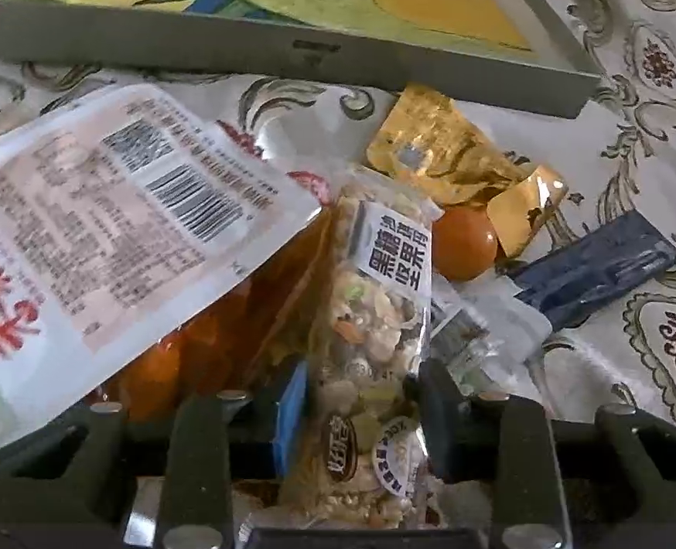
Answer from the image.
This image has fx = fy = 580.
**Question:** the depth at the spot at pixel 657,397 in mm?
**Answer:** Around 230 mm

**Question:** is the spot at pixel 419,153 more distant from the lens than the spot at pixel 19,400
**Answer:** Yes

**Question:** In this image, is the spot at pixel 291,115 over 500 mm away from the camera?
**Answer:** No

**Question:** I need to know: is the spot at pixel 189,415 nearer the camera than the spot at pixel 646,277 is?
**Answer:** Yes

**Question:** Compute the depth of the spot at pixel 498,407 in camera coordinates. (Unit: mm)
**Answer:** Around 102 mm

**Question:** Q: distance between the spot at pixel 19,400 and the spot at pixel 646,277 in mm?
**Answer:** Around 287 mm

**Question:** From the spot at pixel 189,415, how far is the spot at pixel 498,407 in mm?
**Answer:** Around 55 mm

